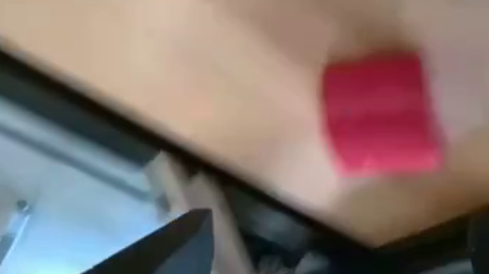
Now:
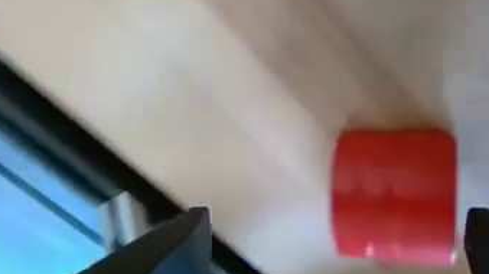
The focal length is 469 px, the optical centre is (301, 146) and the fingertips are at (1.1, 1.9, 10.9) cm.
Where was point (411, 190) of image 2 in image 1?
[390, 107]
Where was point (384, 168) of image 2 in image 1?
[365, 92]
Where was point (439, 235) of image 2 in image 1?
[424, 141]
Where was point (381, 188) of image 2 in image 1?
[365, 109]
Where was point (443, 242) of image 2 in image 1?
[429, 146]
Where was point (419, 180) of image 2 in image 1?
[395, 98]
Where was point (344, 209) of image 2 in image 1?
[341, 133]
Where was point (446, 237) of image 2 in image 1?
[430, 140]
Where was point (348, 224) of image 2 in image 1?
[348, 144]
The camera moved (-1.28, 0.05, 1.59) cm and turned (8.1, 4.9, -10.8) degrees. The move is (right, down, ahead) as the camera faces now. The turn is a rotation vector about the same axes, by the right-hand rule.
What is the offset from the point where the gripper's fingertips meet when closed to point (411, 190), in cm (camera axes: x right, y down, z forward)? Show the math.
Same point in image 1: (390, 107)
Lens distortion: small
Without the rotation = (390, 107) rotated by (-8.1, -4.9, 10.8) degrees = (349, 187)
Parallax in x = 349 - 411 = -62 px
Pixels from centre = 349 - 301 = 48 px
Depth = (focal length · move right - pixels from centre · move ahead) / parallax = (469 · (-1.28) - 48 · 1.59) / (-62) = (-600.32 - 76.32) / (-62) = -676.64 / (-62) = 10.9 cm
Right of the camera = (x - centre x) · depth / focal length = (411 - 301) · 10.9 / 469 = 2.6 cm
Down from the camera = (y - centre y) · depth / focal length = (190 - 146) · 10.9 / 469 = 1.0 cm
From the fingertips = (right, down, depth) - fingertips = (2.6, 1.0, 10.9) - (1.1, 1.9, 10.9) = (1.5, -0.9, 0.0) cm
Between the fingers? yes
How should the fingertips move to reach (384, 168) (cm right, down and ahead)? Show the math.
Same point in image 1: (365, 92)
Lens distortion: small
Without the rotation = (365, 92) rotated by (-8.1, -4.9, 10.8) degrees = (327, 167)
Parallax in x = 327 - 384 = -57 px
Pixels from centre = 327 - 301 = 26 px
Depth = (focal length · move right - pixels from centre · move ahead) / parallax = (469 · (-1.28) - 26 · 1.59) / (-57) = (-600.32 - 41.34) / (-57) = -641.66 / (-57) = 11.3 cm
Right of the camera = (x - centre x) · depth / focal length = (384 - 301) · 11.3 / 469 = 2.0 cm
Down from the camera = (y - centre y) · depth / focal length = (168 - 146) · 11.3 / 469 = 0.5 cm
From the fingertips = (right, down, depth) - fingertips = (2.0, 0.5, 11.3) - (1.1, 1.9, 10.9) = (0.9, -1.4, 0.4) cm
Between the fingers? maybe
